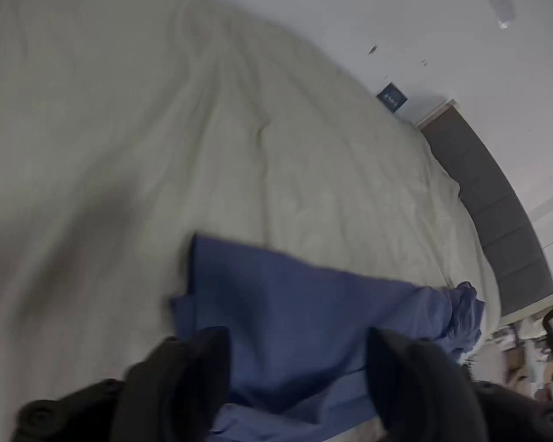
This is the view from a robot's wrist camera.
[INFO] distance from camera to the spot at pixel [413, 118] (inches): 50.1
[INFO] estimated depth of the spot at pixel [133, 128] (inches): 7.5
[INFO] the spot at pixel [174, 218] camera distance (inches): 7.1
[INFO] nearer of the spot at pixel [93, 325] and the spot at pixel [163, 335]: spot at pixel [93, 325]
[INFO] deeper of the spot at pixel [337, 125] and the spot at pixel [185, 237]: spot at pixel [337, 125]
